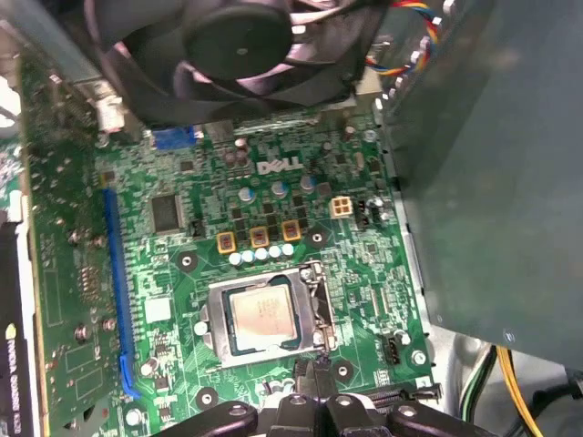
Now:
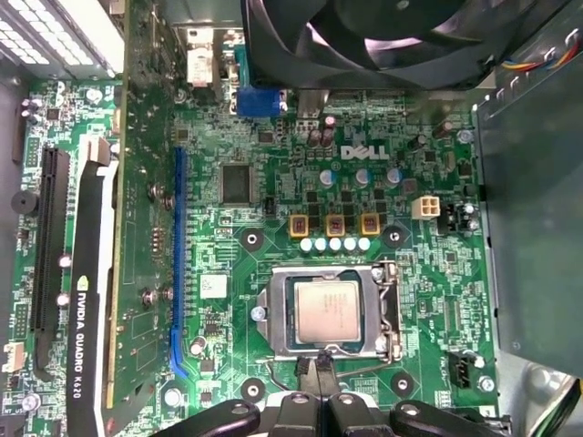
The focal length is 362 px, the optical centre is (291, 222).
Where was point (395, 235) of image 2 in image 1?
[318, 236]
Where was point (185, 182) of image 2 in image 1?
[117, 219]
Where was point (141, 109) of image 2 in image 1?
[48, 167]
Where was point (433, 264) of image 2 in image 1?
[356, 257]
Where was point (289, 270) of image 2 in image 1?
[224, 284]
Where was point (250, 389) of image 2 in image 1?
[204, 397]
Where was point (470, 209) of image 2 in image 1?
[379, 202]
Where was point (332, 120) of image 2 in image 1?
[241, 142]
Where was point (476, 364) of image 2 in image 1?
[403, 342]
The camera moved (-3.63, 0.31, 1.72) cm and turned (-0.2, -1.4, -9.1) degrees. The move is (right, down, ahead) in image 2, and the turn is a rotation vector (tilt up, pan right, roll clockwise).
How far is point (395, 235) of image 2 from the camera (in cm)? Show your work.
Match in image 1: (318, 236)
Lens distortion: small
With the camera's turn undone = (318, 236) rotated by (0.2, 1.4, 9.1) degrees = (324, 240)
Parallax in x = 324 - 395 = -71 px
Pixels from centre = 324 - 291 = 33 px
Depth = (focal length * move right - pixels from centre * move ahead) / parallax = (362 * (-3.63) - 33 * 1.72) / (-71) = (-1314.06 - 56.76) / (-71) = -1370.82 / (-71) = 19.3 cm
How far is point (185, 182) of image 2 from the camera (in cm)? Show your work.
Match in image 1: (117, 219)
Lens distortion: small
With the camera's turn undone = (117, 219) rotated by (0.2, 1.4, 9.1) degrees = (130, 191)
Parallax in x = 130 - 185 = -55 px
Pixels from centre = 130 - 291 = -161 px
Depth = (focal length * move right - pixels from centre * move ahead) / parallax = (362 * (-3.63) - (-161) * 1.72) / (-55) = (-1314.06 - (-276.92)) / (-55) = -1037.14 / (-55) = 18.9 cm
